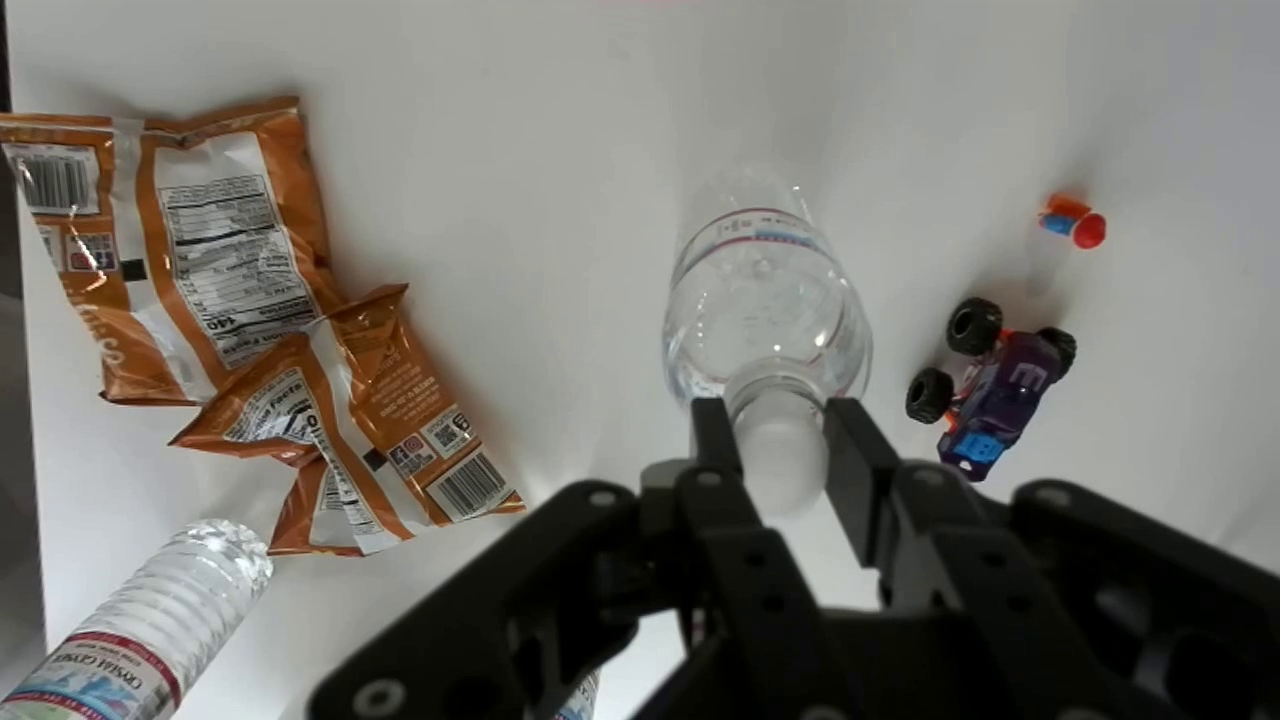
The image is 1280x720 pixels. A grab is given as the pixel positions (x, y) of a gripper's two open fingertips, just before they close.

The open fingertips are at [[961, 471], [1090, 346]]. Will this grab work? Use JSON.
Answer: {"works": false, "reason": "slips"}

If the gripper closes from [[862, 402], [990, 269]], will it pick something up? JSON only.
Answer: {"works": false, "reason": "misses"}

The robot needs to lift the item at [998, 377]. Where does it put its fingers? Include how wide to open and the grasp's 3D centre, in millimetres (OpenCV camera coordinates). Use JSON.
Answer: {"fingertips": [[916, 440], [1048, 314]], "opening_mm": 85, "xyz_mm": [160, 7, 353]}

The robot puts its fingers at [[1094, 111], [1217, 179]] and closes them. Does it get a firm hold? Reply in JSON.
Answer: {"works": false, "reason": "misses"}

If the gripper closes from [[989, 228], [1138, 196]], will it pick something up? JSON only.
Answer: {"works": true}

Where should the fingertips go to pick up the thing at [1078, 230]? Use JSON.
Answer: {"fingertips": [[1033, 251], [1092, 179]]}

